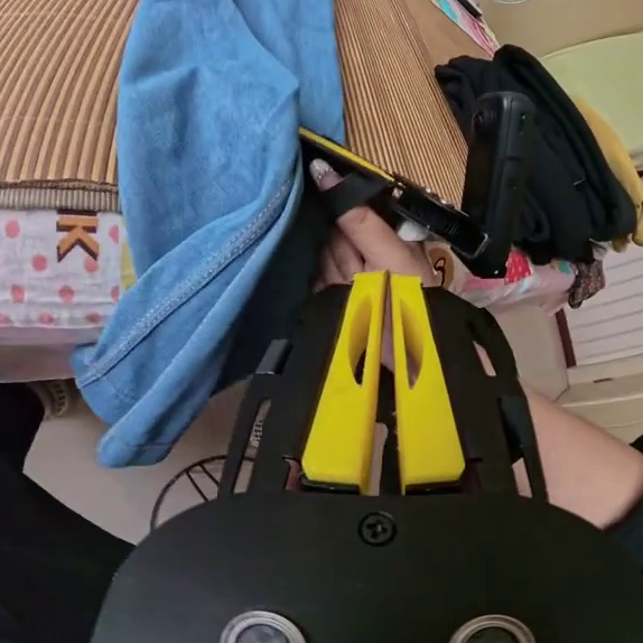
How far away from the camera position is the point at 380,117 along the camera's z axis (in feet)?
0.898

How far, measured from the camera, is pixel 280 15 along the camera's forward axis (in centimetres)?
21.3

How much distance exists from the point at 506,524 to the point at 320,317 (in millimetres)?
76

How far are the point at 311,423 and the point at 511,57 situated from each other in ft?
2.024

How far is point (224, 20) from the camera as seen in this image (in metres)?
0.176

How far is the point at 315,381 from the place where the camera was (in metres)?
0.084

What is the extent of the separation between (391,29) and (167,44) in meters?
0.396

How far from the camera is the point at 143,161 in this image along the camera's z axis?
5.51 inches

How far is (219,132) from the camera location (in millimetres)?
157

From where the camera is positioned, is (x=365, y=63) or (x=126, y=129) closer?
(x=126, y=129)

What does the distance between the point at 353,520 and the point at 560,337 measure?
2.582m

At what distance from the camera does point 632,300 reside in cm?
145.4

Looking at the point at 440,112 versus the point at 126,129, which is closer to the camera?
the point at 126,129

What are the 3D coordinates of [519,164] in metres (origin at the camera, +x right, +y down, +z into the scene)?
(0.115, -0.093, 0.148)

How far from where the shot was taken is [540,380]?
1615 millimetres

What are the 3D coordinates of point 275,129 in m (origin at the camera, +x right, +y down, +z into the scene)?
(-0.029, -0.100, 0.151)

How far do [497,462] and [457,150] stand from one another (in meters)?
0.416

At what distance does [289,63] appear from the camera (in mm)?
208

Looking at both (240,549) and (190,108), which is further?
(190,108)

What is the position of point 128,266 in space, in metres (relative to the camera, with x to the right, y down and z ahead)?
(-0.099, -0.025, 0.146)

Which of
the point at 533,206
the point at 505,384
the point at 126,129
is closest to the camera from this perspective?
the point at 505,384

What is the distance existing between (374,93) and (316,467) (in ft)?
1.142

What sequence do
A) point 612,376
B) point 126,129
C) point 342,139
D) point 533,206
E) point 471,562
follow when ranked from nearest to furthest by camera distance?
point 471,562, point 126,129, point 342,139, point 533,206, point 612,376
